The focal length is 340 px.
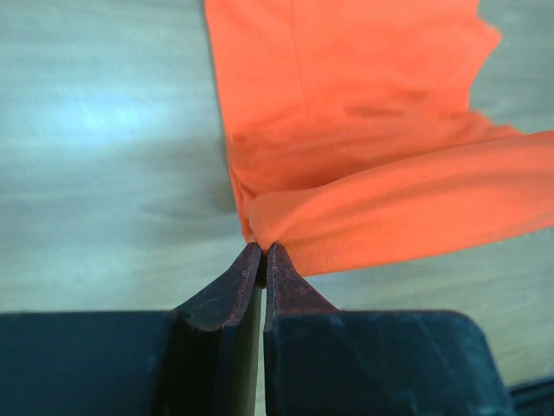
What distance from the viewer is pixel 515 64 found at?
31.2cm

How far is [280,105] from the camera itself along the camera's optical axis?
258 millimetres

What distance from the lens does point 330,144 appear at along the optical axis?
0.872 ft

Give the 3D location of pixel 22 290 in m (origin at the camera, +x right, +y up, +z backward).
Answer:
(-0.183, -0.055, -0.239)

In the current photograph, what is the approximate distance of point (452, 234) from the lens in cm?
16.6

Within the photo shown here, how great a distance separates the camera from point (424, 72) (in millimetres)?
285

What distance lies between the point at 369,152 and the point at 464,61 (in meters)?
0.123

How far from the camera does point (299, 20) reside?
0.251 m

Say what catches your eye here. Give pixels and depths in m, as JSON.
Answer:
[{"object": "orange shirt", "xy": [363, 130], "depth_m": 0.275}]

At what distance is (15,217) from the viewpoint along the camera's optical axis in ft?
0.748

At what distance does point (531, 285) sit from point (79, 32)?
48.4 cm

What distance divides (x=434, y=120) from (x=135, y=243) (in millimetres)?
266

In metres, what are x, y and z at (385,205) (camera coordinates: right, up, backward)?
(0.049, 0.003, -0.157)

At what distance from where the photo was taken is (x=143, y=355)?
0.032m

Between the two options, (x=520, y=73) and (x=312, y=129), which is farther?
(x=520, y=73)

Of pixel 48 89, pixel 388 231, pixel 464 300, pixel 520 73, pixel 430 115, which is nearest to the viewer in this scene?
pixel 388 231

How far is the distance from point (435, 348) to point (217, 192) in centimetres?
24.0

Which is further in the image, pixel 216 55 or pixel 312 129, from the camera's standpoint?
pixel 312 129
